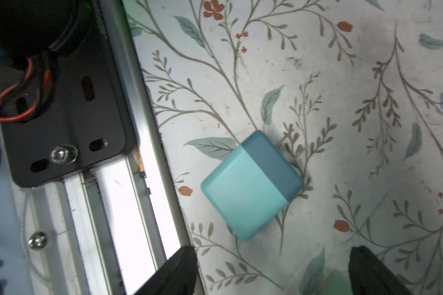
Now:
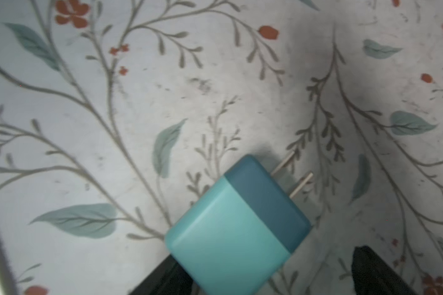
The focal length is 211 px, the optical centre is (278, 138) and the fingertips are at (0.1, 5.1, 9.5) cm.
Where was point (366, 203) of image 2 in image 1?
[417, 161]
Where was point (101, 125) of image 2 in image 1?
[229, 85]
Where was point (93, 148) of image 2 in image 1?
[223, 100]
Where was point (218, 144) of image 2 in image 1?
[306, 105]
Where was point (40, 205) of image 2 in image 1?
[190, 134]
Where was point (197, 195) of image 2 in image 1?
[289, 139]
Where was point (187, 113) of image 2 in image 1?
[285, 81]
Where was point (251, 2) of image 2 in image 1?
[333, 4]
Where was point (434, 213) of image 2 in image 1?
out of view
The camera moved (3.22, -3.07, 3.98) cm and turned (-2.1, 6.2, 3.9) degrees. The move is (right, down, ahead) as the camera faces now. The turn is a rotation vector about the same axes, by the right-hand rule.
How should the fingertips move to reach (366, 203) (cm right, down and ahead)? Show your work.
In image 1: (417, 161)
Lens distortion: small
With the camera's turn undone = (417, 161) rotated by (2.1, -6.2, -3.9) degrees = (387, 144)
Parallax in y = 144 − 203 = -59 px
Pixels from centre = 144 − 138 = 6 px
Depth = (focal length × move down − pixels from centre × move ahead) ÷ parallax = (211 × (-3.07) − 6 × 3.98) ÷ (-59) = (-647.77 − 23.88) ÷ (-59) = -671.65 ÷ (-59) = 11.4 cm
Right of the camera ≈ 4.8 cm
Down from the camera ≈ 3.3 cm
Offset = (right, down, depth) − fingertips = (4.8, 3.3, 11.4) − (0.1, 5.1, 9.5) = (4.7, -1.8, 1.9) cm
Between the fingers? no
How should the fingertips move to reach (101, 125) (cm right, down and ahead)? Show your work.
In image 1: (229, 85)
Lens distortion: small
With the camera's turn undone = (229, 85) rotated by (2.1, -6.2, -3.9) degrees = (200, 79)
Parallax in x = 200 − 101 = 99 px
Pixels from centre = 200 − 278 = -78 px
Depth = (focal length × move right − pixels from centre × move ahead) ÷ parallax = (211 × 3.22 − (-78) × 3.98) ÷ 99 = (679.42 − (-310.44)) ÷ 99 = 989.86 ÷ 99 = 10.0 cm
Right of the camera = (x − centre x) × depth ÷ focal length = (101 − 278) × 10.0 ÷ 211 = -8.4 cm
Down from the camera = (y − centre y) × depth ÷ focal length = (125 − 138) × 10.0 ÷ 211 = -0.6 cm
Offset = (right, down, depth) − fingertips = (-8.4, -0.6, 10.0) − (0.1, 5.1, 9.5) = (-8.5, -5.7, 0.5) cm
Between the fingers? no
